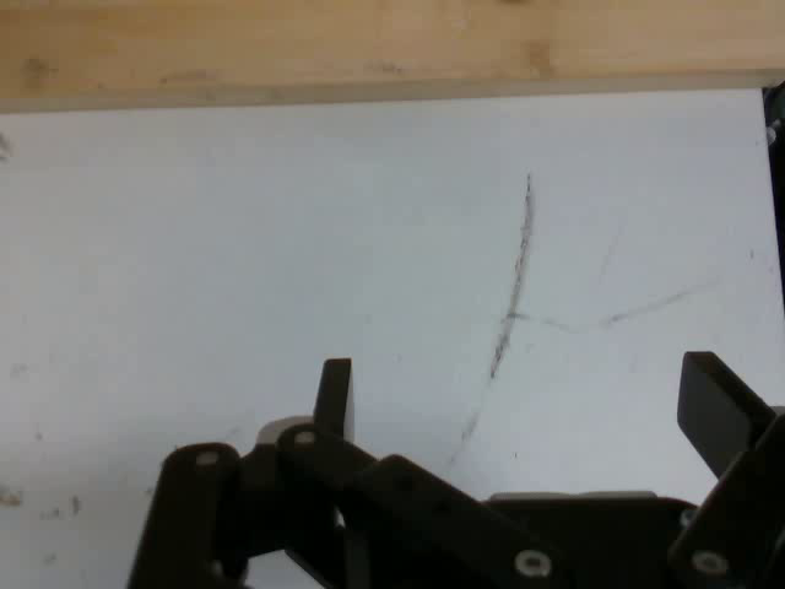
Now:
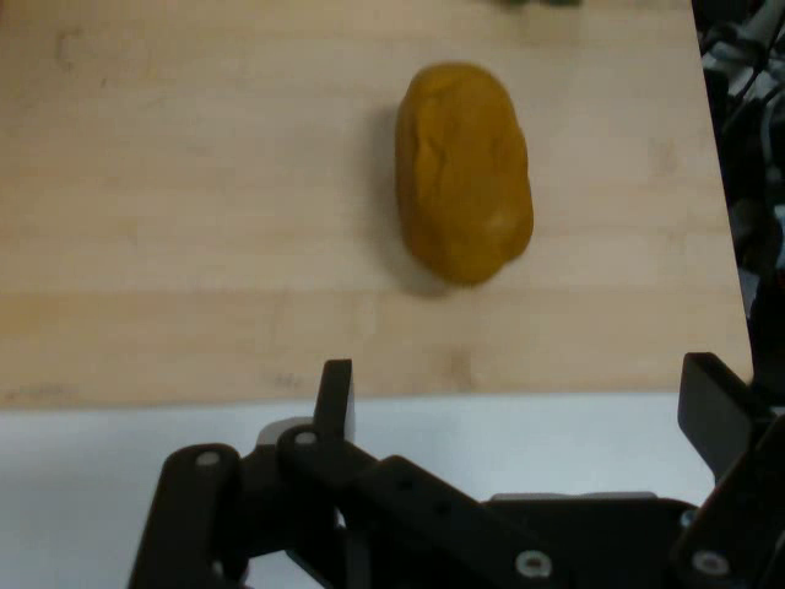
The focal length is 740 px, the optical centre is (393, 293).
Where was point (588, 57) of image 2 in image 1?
out of view
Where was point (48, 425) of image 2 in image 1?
[196, 115]
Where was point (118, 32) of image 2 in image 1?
out of view
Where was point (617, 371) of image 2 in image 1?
[673, 63]
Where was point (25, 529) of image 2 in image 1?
[185, 192]
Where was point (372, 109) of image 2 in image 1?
out of view
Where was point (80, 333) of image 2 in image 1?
[216, 42]
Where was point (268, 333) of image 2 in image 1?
[369, 40]
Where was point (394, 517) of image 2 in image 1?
on the gripper
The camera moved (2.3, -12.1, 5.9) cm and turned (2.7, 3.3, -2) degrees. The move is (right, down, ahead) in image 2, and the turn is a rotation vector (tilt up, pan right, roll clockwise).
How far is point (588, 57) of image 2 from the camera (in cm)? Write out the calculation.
Same point in image 1: out of view, so can't triangulate
Depth ≈ 36.2 cm
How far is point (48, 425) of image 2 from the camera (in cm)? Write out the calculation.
Same point in image 1: (196, 115)
Lens distortion: small
Corrected for the turn = (196, 115) rotated by (-2.7, -3.3, 2) degrees = (158, 141)
Parallax in y = 141 - 425 = -284 px
Pixels from centre = 141 - 293 = -152 px
Depth = (focal length · move down - pixels from centre · move ahead) / parallax = (740 · (-12.1) - (-152) · 5.9) / (-284) = (-8954 - (-896.8)) / (-284) = -8057.2 / (-284) = 28.4 cm
